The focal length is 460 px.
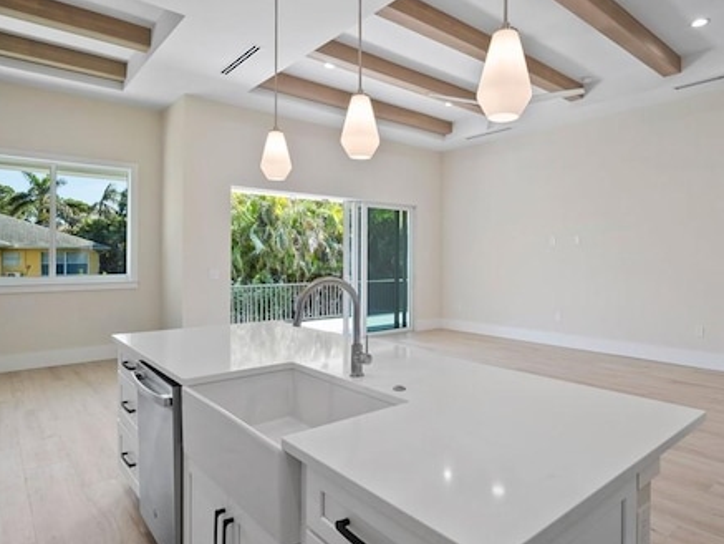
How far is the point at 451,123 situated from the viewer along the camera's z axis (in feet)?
22.3

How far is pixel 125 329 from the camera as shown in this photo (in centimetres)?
571

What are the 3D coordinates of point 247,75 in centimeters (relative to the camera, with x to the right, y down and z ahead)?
(-111, -194, 453)

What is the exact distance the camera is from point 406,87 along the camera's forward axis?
4.89 meters

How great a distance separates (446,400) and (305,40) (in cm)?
330

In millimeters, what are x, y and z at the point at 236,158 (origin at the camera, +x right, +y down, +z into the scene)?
(-1497, -1379, 5591)

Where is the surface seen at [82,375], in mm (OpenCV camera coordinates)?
(-2848, 1053, 4921)

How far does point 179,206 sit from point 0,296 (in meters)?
1.98

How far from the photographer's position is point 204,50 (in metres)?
3.98

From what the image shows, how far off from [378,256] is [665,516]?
17.5ft

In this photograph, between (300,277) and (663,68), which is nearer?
(663,68)

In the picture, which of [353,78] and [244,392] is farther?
[353,78]

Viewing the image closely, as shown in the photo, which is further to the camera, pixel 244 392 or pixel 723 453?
pixel 723 453

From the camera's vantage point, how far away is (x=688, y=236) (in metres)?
4.88

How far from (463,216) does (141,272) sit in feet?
15.6

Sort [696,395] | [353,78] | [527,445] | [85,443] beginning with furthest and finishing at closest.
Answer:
[353,78] > [696,395] > [85,443] > [527,445]

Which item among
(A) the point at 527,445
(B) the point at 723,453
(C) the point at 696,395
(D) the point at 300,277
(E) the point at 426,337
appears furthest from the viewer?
(D) the point at 300,277

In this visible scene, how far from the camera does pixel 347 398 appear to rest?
1.63 m

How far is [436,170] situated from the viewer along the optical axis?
770 centimetres

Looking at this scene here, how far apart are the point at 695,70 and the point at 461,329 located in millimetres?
4638

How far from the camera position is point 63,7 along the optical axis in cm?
372

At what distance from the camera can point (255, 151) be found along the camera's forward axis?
226 inches

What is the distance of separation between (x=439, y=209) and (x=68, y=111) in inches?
208
